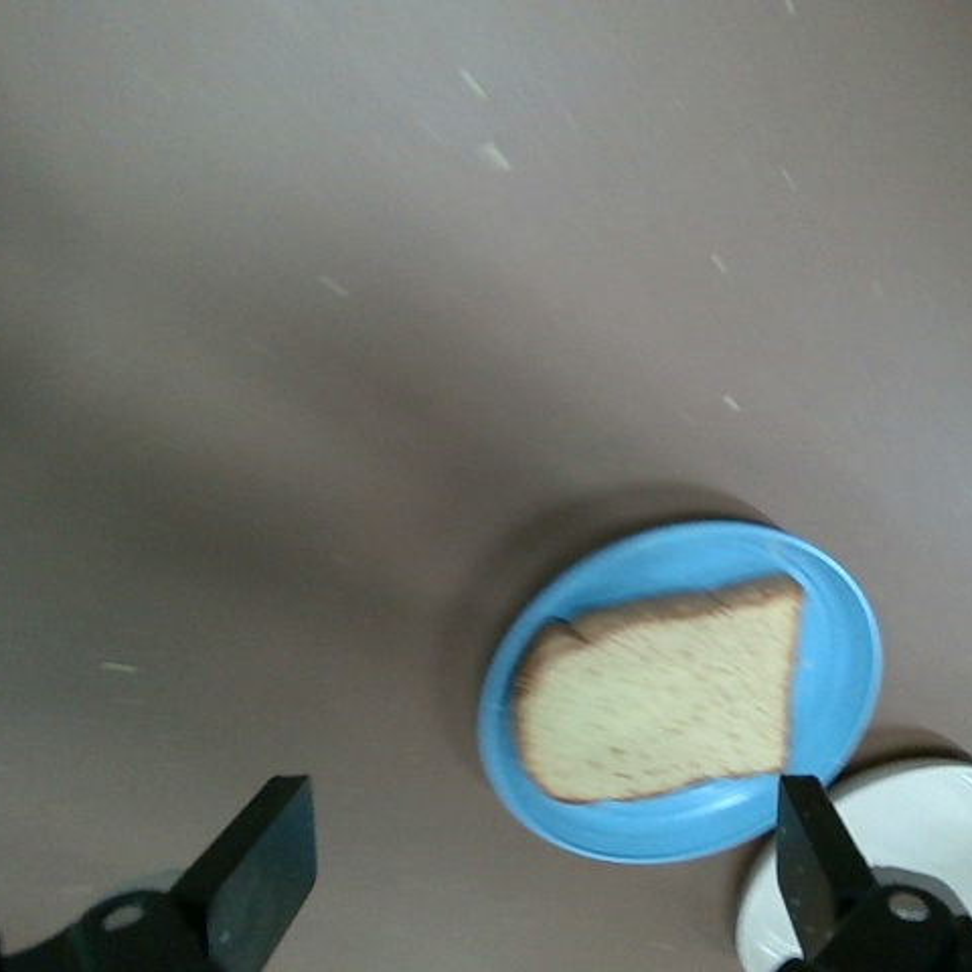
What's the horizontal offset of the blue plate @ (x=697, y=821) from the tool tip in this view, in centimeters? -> right by 6.4 centimeters
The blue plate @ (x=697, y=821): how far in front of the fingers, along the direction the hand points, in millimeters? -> ~252 millimeters
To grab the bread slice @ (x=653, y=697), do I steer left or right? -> right
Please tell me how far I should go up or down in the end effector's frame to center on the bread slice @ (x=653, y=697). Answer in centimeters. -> down by 5.3 centimeters
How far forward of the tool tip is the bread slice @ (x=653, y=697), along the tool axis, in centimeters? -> ~20.6 centimeters
